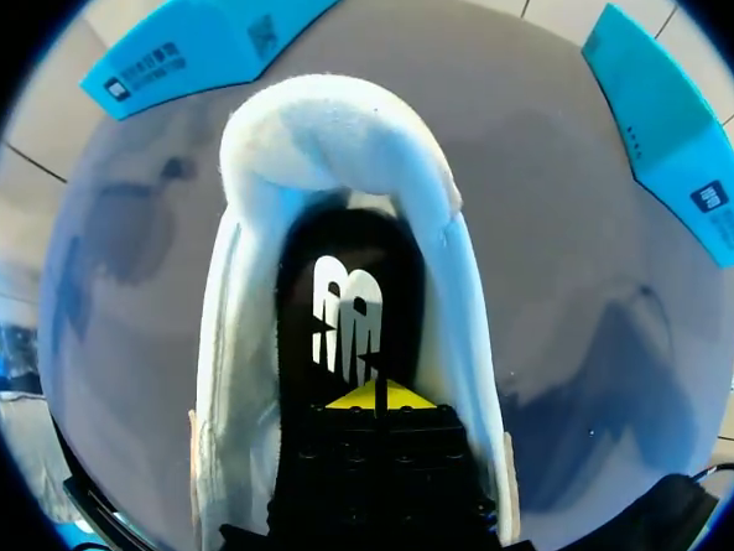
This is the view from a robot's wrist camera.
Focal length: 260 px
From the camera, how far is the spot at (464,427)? Roughly 2.5 inches
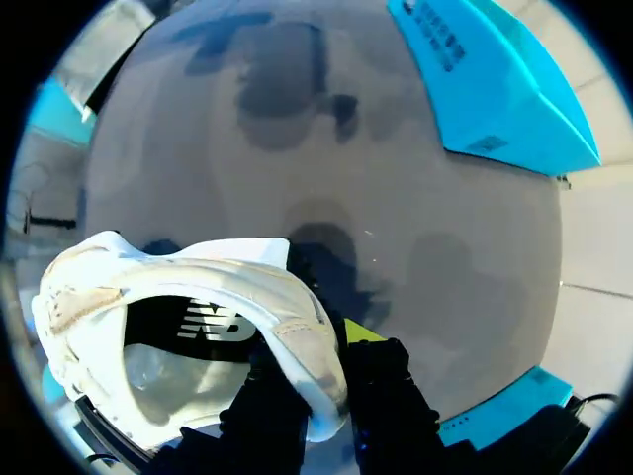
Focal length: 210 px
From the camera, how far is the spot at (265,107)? Roughly 7.2 inches
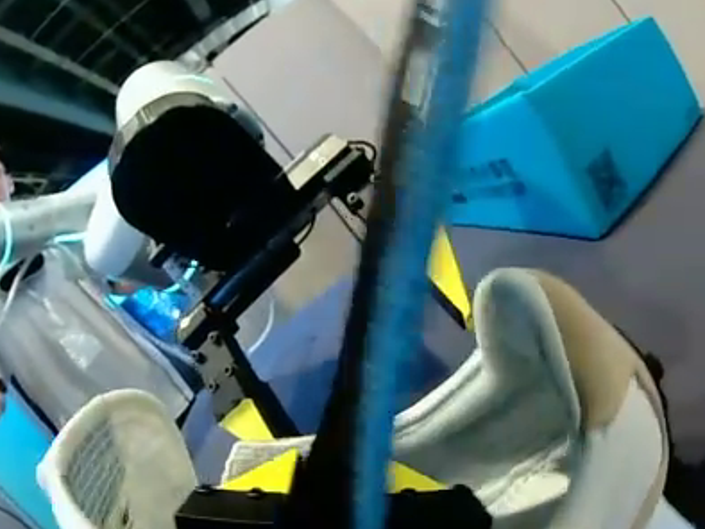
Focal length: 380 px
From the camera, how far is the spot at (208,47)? Roughly 196.0 inches
